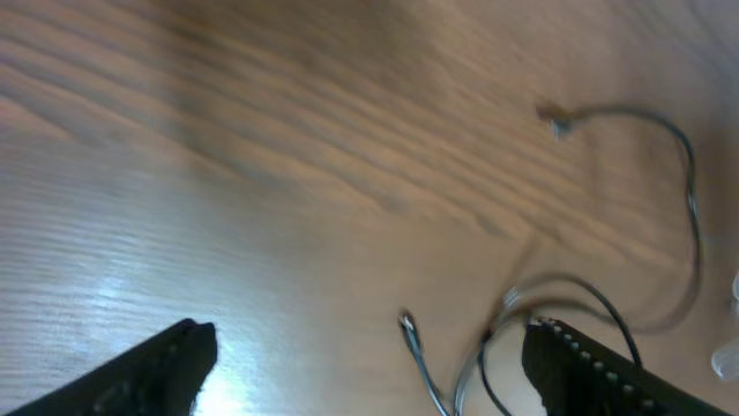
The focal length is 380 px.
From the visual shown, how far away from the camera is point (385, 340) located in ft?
0.866

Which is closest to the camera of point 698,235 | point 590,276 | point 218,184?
point 218,184

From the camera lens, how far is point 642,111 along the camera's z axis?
0.334 meters

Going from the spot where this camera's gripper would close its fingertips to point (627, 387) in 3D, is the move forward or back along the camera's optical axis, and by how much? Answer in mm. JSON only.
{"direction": "back", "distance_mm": 32}

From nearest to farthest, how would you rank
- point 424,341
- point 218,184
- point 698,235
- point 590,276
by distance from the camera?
1. point 218,184
2. point 424,341
3. point 590,276
4. point 698,235

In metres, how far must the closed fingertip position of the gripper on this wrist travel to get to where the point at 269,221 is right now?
0.136

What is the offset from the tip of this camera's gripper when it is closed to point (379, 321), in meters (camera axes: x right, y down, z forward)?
(0.005, 0.044, 0.164)

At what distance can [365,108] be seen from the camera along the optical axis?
22.7 cm

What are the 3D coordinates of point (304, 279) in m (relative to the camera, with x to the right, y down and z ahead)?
(-0.042, 0.043, 0.231)

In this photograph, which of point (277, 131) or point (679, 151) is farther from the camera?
point (679, 151)

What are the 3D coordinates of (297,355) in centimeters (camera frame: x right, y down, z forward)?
(-4.8, 9.3, 23.8)

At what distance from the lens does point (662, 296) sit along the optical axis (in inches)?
15.88

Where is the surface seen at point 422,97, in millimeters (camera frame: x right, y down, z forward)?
(32, -71, 241)

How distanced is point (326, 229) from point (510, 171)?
5.84 inches

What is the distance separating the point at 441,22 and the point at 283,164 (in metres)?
0.134

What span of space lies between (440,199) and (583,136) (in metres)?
0.146

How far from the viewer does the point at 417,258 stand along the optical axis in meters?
0.262

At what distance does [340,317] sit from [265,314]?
4.9cm

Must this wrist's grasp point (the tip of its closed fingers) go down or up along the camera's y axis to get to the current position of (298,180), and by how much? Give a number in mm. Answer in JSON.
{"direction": "up", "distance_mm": 50}

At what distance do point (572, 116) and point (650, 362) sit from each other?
1.031 ft

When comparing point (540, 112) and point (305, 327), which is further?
point (540, 112)

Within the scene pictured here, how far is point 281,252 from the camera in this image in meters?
0.222

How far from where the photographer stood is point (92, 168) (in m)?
0.177

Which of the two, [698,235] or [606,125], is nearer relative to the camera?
[606,125]

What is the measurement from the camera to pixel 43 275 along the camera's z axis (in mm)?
176

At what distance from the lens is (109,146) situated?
7.00 inches

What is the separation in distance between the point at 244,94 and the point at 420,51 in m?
0.111
